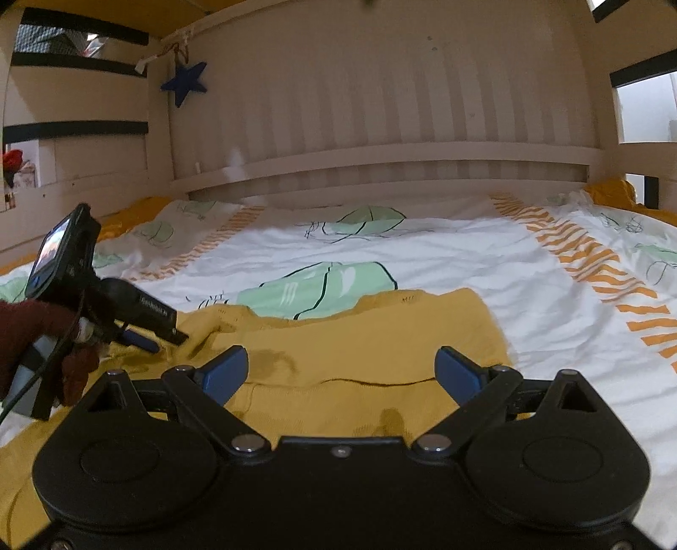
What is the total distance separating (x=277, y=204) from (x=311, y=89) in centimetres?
47.0

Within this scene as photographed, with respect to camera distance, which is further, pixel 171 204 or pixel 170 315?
pixel 171 204

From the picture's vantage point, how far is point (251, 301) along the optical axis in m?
0.425

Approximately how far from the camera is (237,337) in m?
0.319

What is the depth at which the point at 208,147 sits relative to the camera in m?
1.203

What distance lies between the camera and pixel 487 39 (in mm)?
843

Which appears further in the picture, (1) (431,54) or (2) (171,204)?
(2) (171,204)

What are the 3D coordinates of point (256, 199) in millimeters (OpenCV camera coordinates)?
(-341, -304, 1181)

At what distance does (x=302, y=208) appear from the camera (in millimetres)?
1140

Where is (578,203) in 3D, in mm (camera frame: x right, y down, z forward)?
(720, -227, 752)

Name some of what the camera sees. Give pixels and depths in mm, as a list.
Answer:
- wooden slatted headboard [381,127]: 1054 mm
- blue star [184,83]: 1082 mm
- garment [381,339]: 270 mm

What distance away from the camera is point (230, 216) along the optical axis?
1.028 meters

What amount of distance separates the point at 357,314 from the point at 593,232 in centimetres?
46.6

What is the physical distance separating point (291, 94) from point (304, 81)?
7.1cm

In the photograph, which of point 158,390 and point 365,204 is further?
point 365,204

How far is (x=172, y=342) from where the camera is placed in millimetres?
279

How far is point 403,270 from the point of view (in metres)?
0.435

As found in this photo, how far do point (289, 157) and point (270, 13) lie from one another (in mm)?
687
